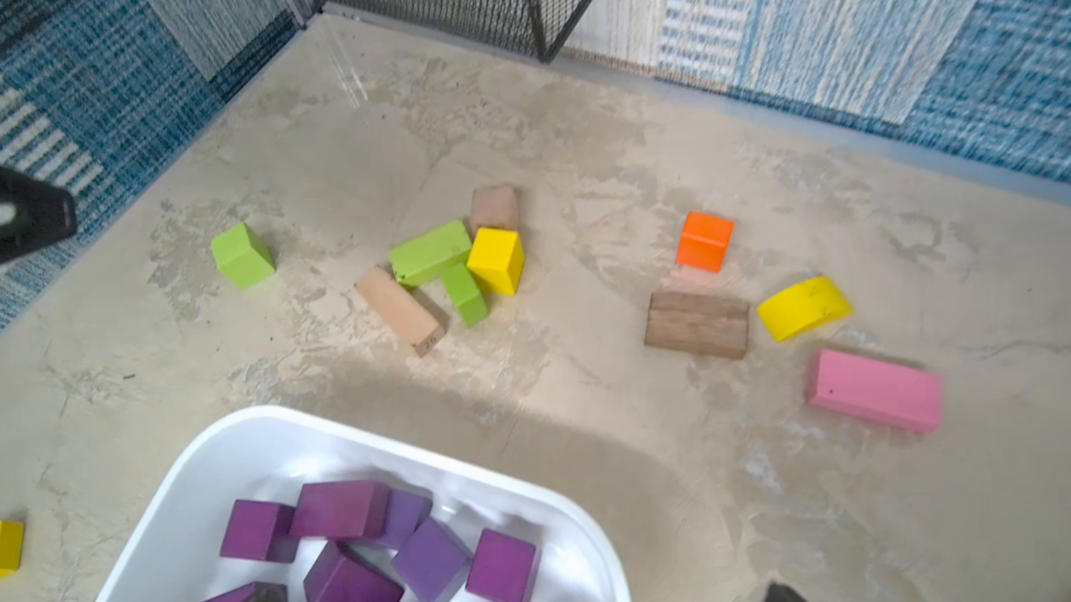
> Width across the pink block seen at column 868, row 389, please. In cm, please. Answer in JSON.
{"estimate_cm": 3.2}
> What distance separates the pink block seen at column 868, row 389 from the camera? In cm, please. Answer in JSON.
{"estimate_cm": 26.7}
